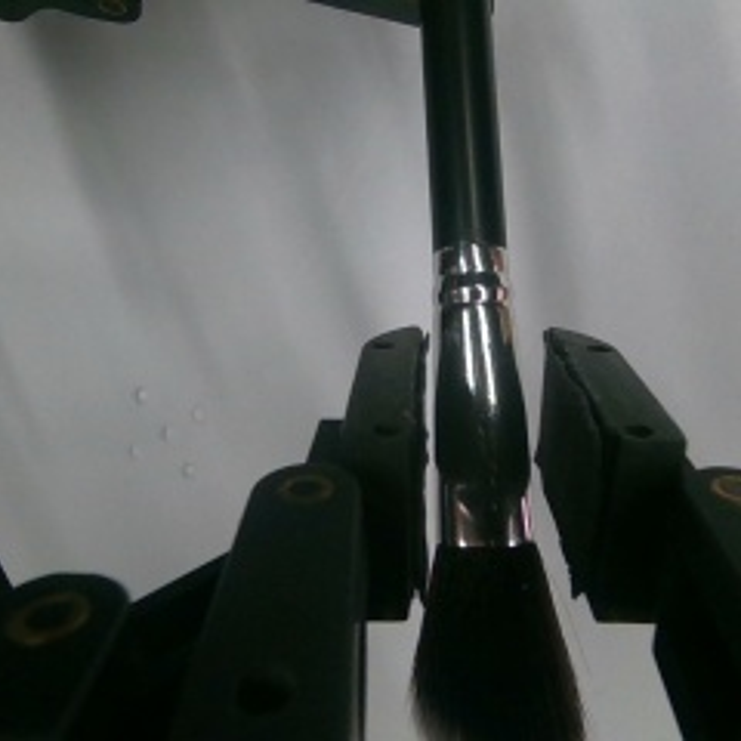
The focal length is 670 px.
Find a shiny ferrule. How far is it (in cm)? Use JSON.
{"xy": [480, 418], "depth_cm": 9.1}
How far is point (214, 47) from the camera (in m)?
0.157
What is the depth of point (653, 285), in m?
0.166
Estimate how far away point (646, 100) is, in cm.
16.0
